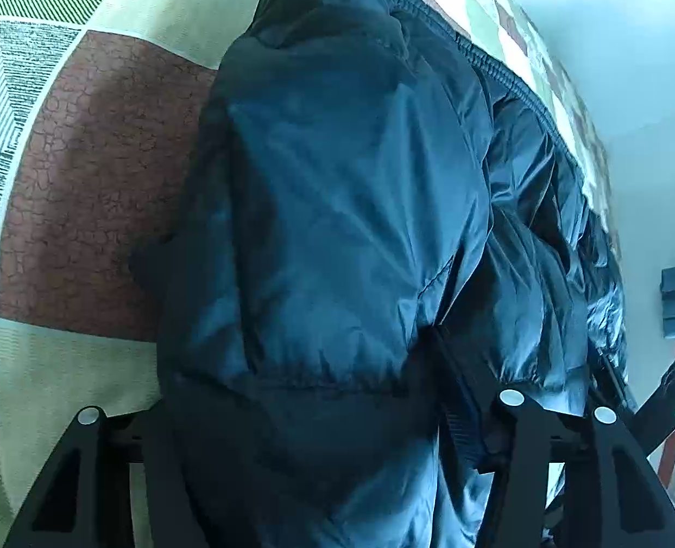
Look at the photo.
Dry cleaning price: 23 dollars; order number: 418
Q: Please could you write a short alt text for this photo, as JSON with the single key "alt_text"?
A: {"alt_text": "A dark puffy jacket lying on a patterned fabric, with black gripper parts at the bottom of the view"}
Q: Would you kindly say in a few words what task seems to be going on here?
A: Handling or folding a jacket
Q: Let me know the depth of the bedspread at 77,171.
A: 76 mm.
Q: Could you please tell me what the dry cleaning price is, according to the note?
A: 23 dollars
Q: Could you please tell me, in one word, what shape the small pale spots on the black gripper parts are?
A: Round
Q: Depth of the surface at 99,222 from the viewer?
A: 80 mm.
